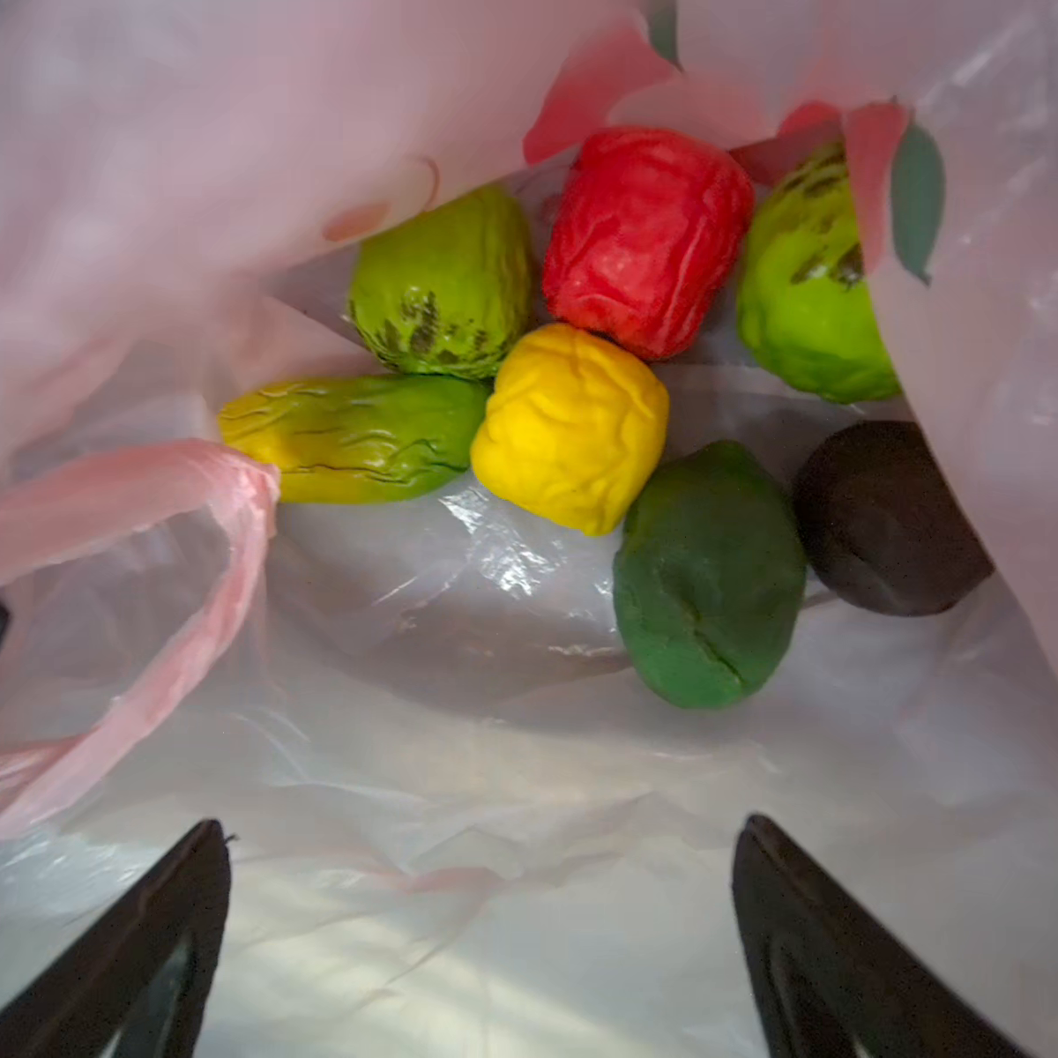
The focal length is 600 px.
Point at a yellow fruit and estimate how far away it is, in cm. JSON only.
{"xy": [569, 443], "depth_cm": 19.4}
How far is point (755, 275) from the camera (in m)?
0.185
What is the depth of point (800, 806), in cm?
23.0
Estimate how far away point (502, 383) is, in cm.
20.3
